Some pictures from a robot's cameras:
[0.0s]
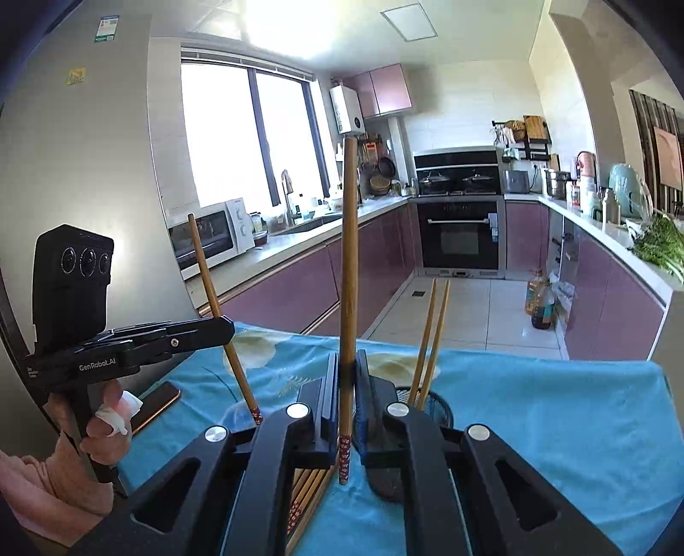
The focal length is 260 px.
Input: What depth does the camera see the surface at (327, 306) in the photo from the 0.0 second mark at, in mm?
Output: 1296 mm.
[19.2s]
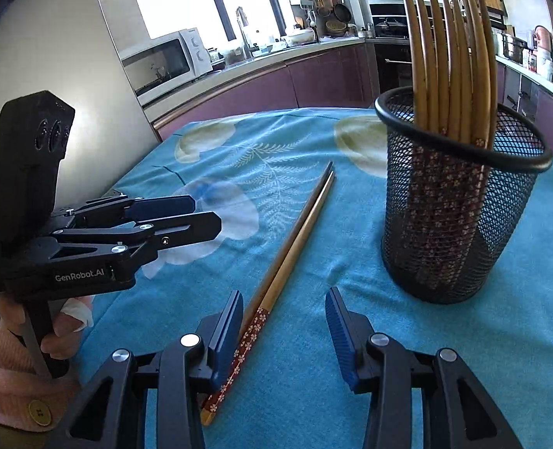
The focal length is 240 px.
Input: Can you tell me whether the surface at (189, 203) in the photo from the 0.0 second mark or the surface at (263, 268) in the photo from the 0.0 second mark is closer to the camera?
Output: The surface at (263, 268) in the photo from the 0.0 second mark.
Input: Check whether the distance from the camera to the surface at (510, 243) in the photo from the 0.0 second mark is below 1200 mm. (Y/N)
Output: N.
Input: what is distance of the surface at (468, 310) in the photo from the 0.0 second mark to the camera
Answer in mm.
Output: 1829 mm.
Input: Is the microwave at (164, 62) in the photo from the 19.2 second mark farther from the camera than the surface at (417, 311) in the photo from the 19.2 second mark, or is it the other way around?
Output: The microwave at (164, 62) in the photo from the 19.2 second mark.
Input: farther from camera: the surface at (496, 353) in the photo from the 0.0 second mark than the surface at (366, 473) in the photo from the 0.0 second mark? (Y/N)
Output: Y.
